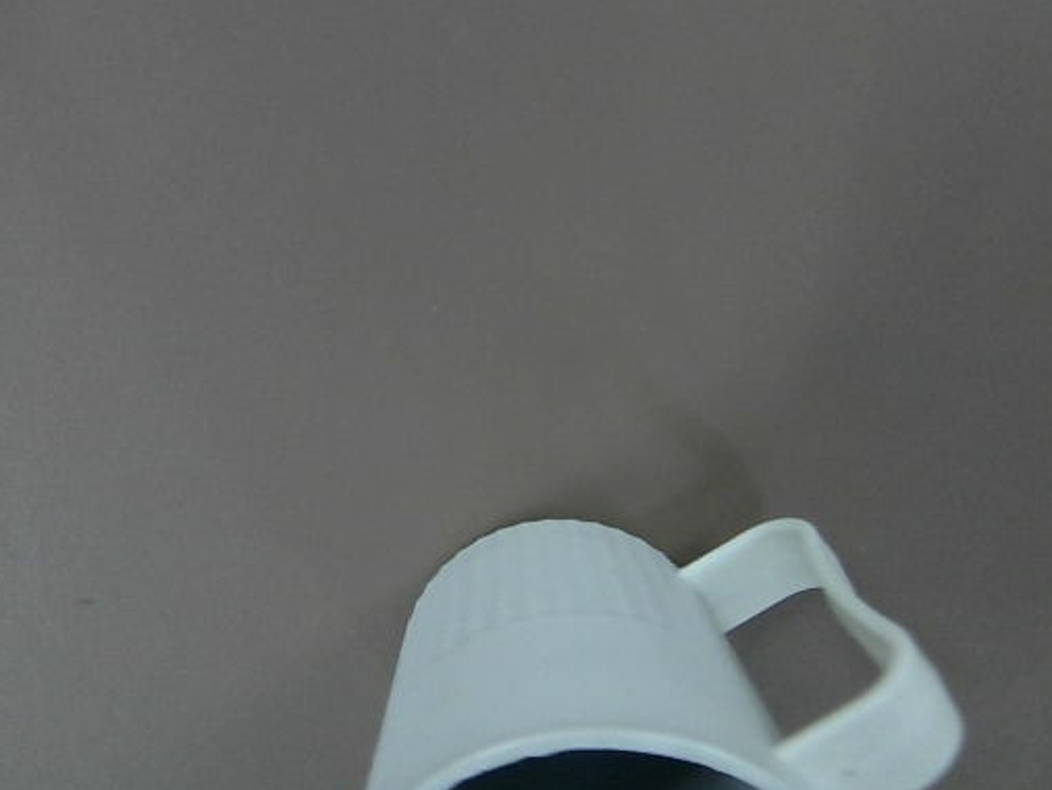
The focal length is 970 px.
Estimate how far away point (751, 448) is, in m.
0.239
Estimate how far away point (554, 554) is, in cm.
21.3
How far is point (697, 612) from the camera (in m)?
0.206
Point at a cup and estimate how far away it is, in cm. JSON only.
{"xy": [591, 720], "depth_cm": 15.1}
